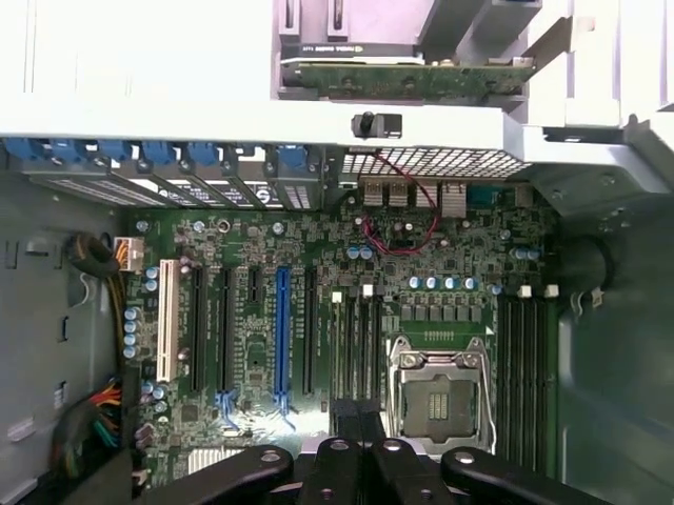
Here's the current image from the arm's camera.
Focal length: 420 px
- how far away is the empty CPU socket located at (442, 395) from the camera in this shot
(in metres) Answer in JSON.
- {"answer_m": 0.305}
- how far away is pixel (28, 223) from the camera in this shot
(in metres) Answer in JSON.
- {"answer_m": 0.213}
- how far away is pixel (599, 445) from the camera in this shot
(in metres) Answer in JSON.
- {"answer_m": 0.267}
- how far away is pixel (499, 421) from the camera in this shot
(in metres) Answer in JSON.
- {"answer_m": 0.307}
